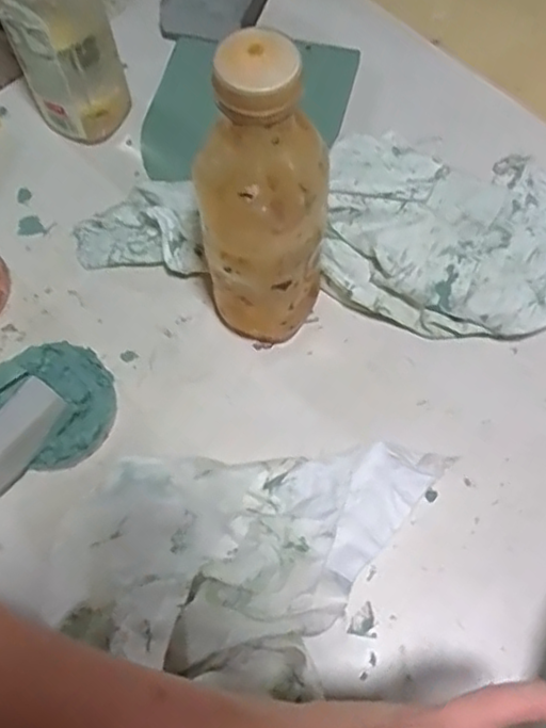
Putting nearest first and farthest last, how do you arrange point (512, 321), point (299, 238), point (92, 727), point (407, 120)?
point (92, 727)
point (299, 238)
point (512, 321)
point (407, 120)

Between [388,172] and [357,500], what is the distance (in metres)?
0.218

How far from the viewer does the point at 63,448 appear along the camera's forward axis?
457 millimetres

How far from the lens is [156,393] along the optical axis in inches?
18.89

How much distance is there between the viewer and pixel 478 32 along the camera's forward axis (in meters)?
0.610

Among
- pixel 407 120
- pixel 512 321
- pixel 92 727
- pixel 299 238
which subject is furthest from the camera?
pixel 407 120

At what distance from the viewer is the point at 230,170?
0.349 meters

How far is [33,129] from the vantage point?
580 mm

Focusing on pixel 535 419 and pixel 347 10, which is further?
pixel 347 10

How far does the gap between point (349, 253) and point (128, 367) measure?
0.552ft

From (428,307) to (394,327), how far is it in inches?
1.29

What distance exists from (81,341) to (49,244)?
0.088 meters

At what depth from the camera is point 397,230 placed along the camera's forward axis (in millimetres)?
481

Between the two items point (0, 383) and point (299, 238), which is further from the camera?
point (0, 383)

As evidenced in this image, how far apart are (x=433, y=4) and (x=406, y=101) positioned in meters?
0.118

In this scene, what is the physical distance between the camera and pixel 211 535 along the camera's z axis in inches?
16.26

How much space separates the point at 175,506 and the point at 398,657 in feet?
0.506

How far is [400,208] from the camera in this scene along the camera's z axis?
481 millimetres

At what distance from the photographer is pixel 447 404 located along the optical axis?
0.464m

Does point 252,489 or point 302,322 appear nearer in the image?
point 252,489

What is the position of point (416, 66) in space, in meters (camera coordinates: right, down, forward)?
(0.115, -0.238, 0.587)

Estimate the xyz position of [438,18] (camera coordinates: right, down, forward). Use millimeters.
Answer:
(139, -289, 616)

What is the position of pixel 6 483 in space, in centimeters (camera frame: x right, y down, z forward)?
(-16.3, 7.4, 44.4)
